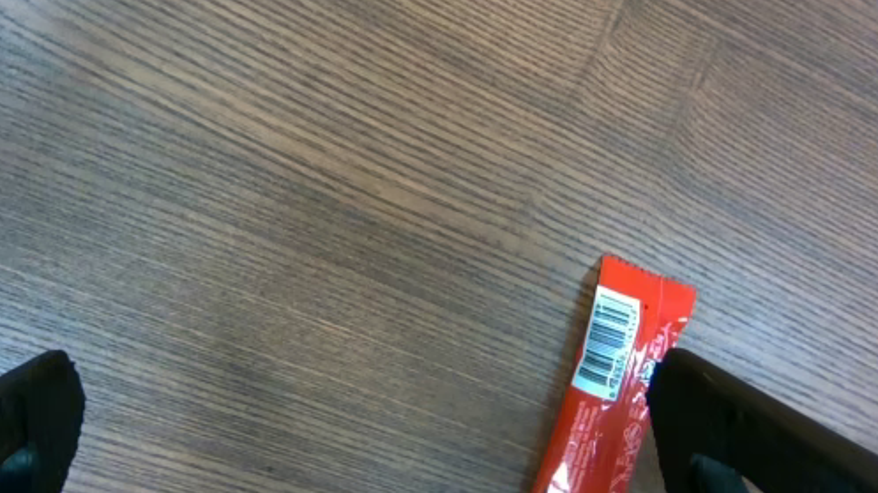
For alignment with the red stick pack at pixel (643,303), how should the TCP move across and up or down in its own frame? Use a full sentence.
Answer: The gripper should go 3.5 inches to the right and 1.7 inches down.
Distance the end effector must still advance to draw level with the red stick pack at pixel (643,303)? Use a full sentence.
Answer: Along the tool axis, the red stick pack at pixel (643,303) sits beyond the tool tip by 3.0 inches.
